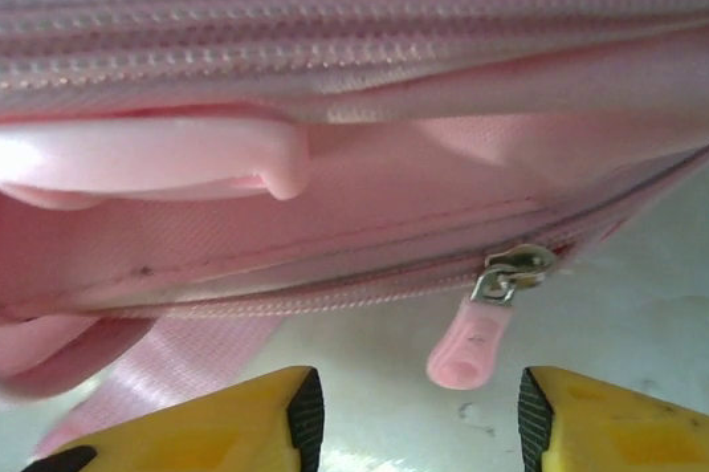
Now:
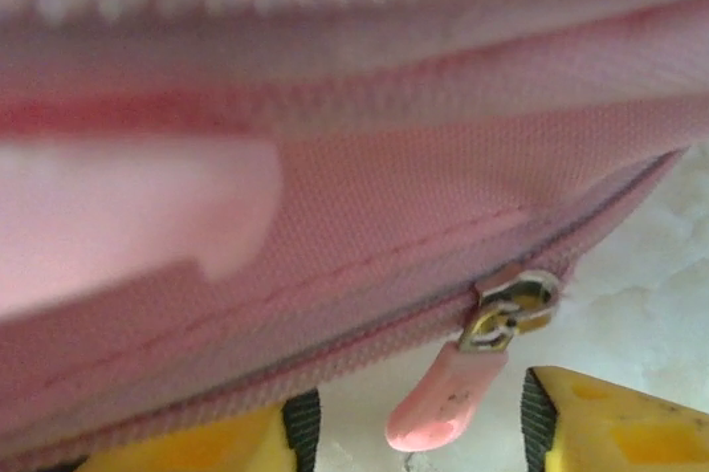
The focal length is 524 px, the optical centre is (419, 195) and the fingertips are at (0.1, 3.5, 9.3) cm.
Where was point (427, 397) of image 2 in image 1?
[454, 339]
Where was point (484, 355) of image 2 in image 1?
[493, 307]
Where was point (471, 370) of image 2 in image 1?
[484, 318]
